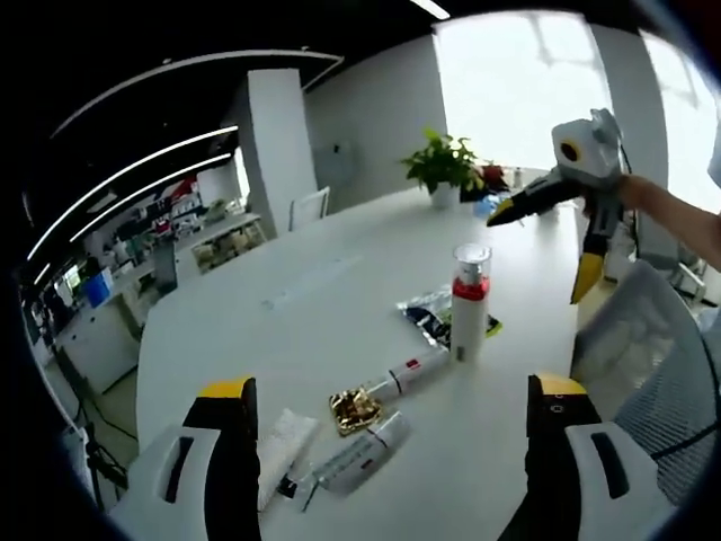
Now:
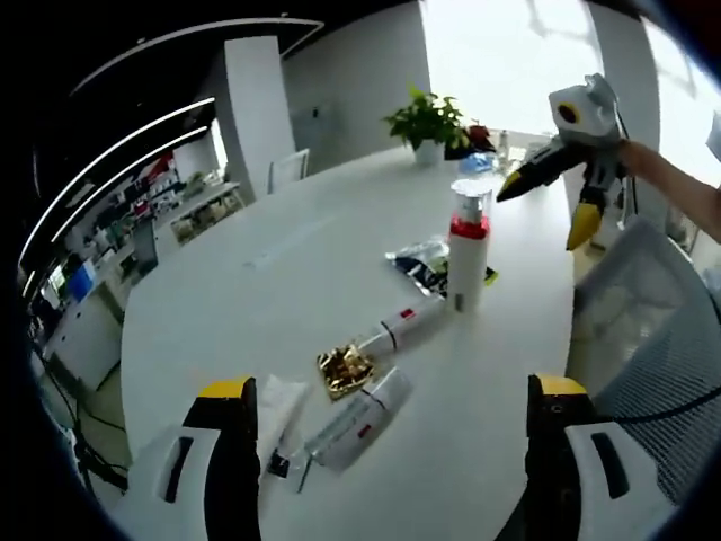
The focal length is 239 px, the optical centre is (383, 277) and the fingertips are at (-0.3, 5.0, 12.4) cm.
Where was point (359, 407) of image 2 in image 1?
[363, 443]
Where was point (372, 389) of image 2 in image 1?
[376, 429]
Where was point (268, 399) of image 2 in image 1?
[281, 430]
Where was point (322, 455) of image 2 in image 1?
[328, 482]
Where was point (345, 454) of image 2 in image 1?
[348, 482]
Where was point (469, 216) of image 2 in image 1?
[469, 280]
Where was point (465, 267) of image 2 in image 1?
[467, 324]
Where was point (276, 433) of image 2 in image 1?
[287, 461]
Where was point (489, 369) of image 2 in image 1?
[486, 415]
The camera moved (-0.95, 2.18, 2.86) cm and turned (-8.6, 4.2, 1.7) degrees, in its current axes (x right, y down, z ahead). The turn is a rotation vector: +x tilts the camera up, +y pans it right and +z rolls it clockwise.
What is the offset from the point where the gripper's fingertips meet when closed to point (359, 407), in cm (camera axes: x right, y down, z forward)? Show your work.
Same point in image 1: (363, 443)
Lens distortion: too large to triangulate
Depth by eye ≈ 19.0 cm
Right of the camera ≈ -2.1 cm
Down from the camera ≈ 11.6 cm
From the fingertips = (right, down, depth) - fingertips = (-2.1, 11.6, 19.0) - (-0.3, 5.0, 12.4) = (-1.8, 6.6, 6.6) cm
Would closing now pinch that exact spot? no
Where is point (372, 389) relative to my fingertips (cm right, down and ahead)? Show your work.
Same point in image 1: (376, 429)
Lens distortion: too large to triangulate
Depth by eye ≈ 20.6 cm
Right of the camera ≈ -1.1 cm
Down from the camera ≈ 10.5 cm
From the fingertips = (right, down, depth) - fingertips = (-1.1, 10.5, 20.6) - (-0.3, 5.0, 12.4) = (-0.8, 5.5, 8.2) cm
Would closing now pinch that exact spot? no
